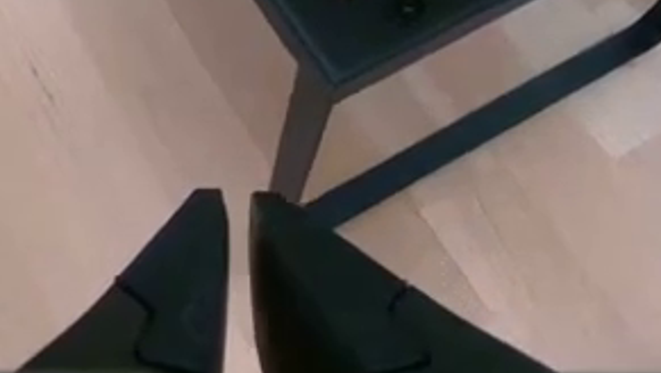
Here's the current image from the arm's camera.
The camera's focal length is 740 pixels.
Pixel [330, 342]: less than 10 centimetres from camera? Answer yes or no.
yes
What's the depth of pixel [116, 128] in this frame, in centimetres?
About 33.2 centimetres.
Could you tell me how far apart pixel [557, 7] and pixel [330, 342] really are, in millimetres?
It comes to 362 millimetres.
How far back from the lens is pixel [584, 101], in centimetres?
Around 38.1 centimetres.
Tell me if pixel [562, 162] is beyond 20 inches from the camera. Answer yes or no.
no
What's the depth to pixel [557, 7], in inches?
Somewhere near 15.7 inches.
